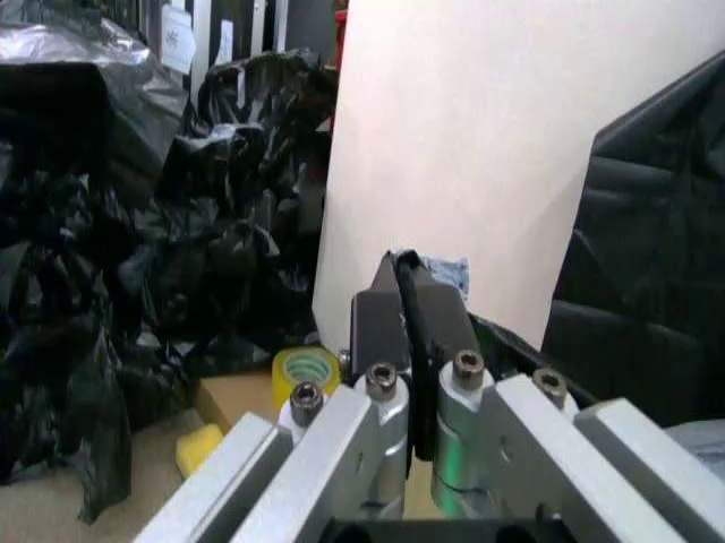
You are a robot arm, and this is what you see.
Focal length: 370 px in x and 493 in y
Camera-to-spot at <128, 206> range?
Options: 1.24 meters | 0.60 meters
0.60 meters
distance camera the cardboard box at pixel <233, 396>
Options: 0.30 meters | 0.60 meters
0.60 meters
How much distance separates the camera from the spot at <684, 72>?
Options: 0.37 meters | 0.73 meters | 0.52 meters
0.37 meters
